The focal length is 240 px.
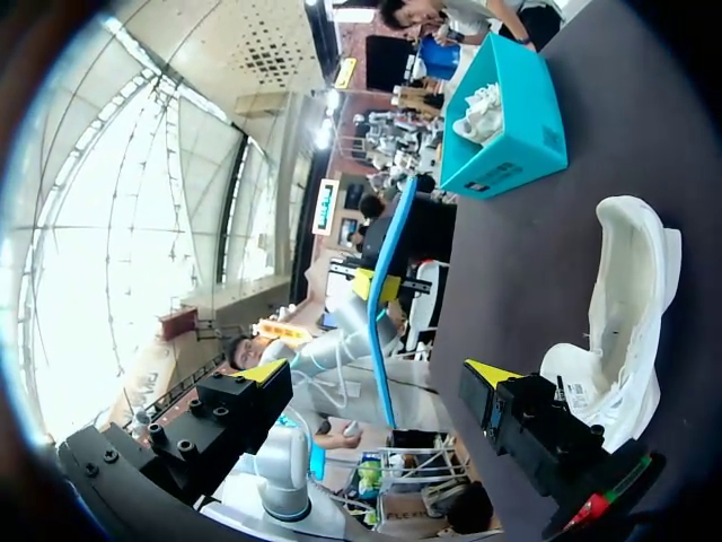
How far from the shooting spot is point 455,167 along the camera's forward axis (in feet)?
2.02

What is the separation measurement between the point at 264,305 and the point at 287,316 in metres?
0.96

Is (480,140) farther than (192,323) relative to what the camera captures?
No

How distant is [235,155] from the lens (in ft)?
16.16

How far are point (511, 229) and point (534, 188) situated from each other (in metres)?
0.12

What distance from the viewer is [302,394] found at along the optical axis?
0.81 metres

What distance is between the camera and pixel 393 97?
4.47 m

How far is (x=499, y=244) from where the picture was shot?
1.714 ft

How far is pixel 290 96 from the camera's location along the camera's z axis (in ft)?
15.83

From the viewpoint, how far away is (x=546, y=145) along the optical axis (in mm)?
265

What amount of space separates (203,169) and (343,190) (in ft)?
13.94

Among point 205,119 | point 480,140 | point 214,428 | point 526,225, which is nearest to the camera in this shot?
point 214,428

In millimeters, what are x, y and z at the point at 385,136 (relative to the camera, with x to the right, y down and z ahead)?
(177, -2983, 4367)

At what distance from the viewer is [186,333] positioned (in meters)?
3.93

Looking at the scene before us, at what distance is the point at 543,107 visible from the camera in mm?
255

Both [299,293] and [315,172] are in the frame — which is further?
[299,293]

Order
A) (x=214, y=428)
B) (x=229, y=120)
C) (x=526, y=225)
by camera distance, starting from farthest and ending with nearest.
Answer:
(x=229, y=120)
(x=526, y=225)
(x=214, y=428)

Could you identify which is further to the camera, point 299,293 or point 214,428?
point 299,293

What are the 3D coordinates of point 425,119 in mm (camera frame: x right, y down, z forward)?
(982, -3180, 3924)

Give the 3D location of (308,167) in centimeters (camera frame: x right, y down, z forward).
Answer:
(-223.1, -360.0, 695.3)

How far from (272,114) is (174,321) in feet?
18.88

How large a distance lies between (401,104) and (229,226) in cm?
522.4

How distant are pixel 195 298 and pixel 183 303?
1.408 feet
